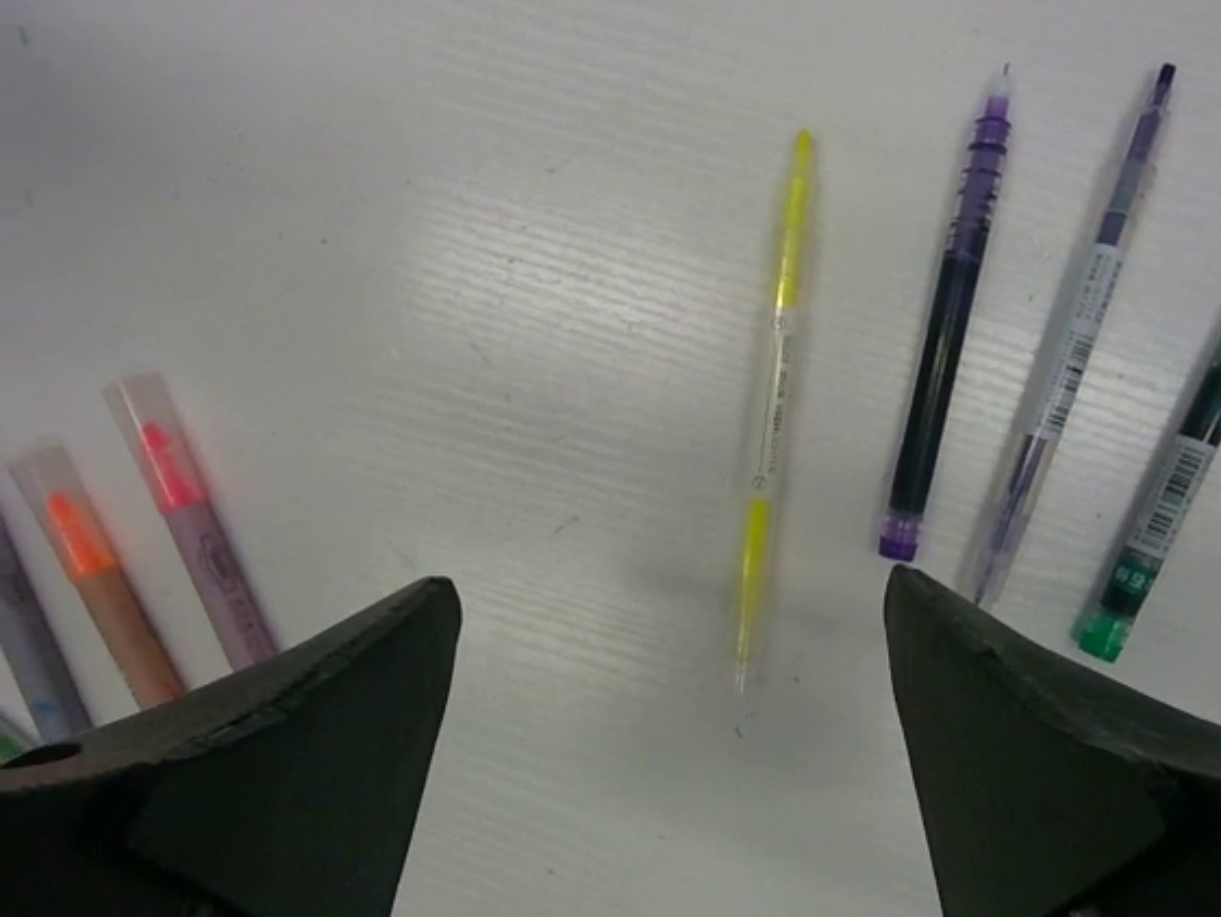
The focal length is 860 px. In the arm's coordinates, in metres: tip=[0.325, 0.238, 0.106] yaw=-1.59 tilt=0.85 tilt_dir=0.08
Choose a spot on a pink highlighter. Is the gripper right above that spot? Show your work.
Pink highlighter: pixel (142, 405)
Spot straight below the gripper: (714, 547)
Gap right in the image ~ -0.162 m
Gap up in the image ~ 0.041 m
Image right, in the arm's axes = (cos(yaw), sin(yaw)) = (cos(-1.59), sin(-1.59)) = (-0.019, -1.000)
Image up, in the arm's axes = (-sin(yaw), cos(yaw)) = (1.000, -0.019)
Move = gap right * image right + gap up * image up = -0.162 * (-0.019, -1.000) + 0.041 * (1.000, -0.019) = (0.044, 0.161) m
Target = tip + move = (0.325, 0.238) + (0.044, 0.161) = (0.369, 0.399) m
Distance to move = sqrt(0.044**2 + 0.161**2) = 0.167 m
Lined up (within 0.02 m)? 0.167 >= 0.02, so no
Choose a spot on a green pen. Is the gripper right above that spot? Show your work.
Green pen: pixel (1102, 629)
Spot straight below the gripper: (714, 547)
Gap right in the image ~ 0.096 m
Gap up in the image ~ -0.020 m
Image right, in the arm's axes = (cos(yaw), sin(yaw)) = (cos(-1.59), sin(-1.59)) = (-0.019, -1.000)
Image up, in the arm's axes = (-sin(yaw), cos(yaw)) = (1.000, -0.019)
Move = gap right * image right + gap up * image up = 0.096 * (-0.019, -1.000) + (-0.020) * (1.000, -0.019) = (-0.022, -0.096) m
Target = tip + move = (0.325, 0.238) + (-0.022, -0.096) = (0.303, 0.142) m
Distance to move = sqrt((-0.022)**2 + (-0.096)**2) = 0.098 m
Lined up (within 0.02 m)? 0.098 >= 0.02, so no
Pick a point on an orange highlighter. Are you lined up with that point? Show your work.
Orange highlighter: pixel (46, 474)
Spot straight below the gripper: (714, 547)
Gap right in the image ~ -0.194 m
Gap up in the image ~ 0.021 m
Image right, in the arm's axes = (cos(yaw), sin(yaw)) = (cos(-1.59), sin(-1.59)) = (-0.019, -1.000)
Image up, in the arm's axes = (-sin(yaw), cos(yaw)) = (1.000, -0.019)
Move = gap right * image right + gap up * image up = -0.194 * (-0.019, -1.000) + 0.021 * (1.000, -0.019) = (0.025, 0.194) m
Target = tip + move = (0.325, 0.238) + (0.025, 0.194) = (0.350, 0.432) m
Distance to move = sqrt(0.025**2 + 0.194**2) = 0.196 m
Lined up (within 0.02 m)? 0.196 >= 0.02, so no
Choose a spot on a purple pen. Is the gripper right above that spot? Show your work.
Purple pen: pixel (967, 237)
Spot straight below the gripper: (714, 547)
Gap right in the image ~ 0.064 m
Gap up in the image ~ 0.075 m
Image right, in the arm's axes = (cos(yaw), sin(yaw)) = (cos(-1.59), sin(-1.59)) = (-0.019, -1.000)
Image up, in the arm's axes = (-sin(yaw), cos(yaw)) = (1.000, -0.019)
Move = gap right * image right + gap up * image up = 0.064 * (-0.019, -1.000) + 0.075 * (1.000, -0.019) = (0.074, -0.065) m
Target = tip + move = (0.325, 0.238) + (0.074, -0.065) = (0.399, 0.173) m
Distance to move = sqrt(0.074**2 + (-0.065)**2) = 0.098 m
Lined up (within 0.02 m)? 0.098 >= 0.02, so no
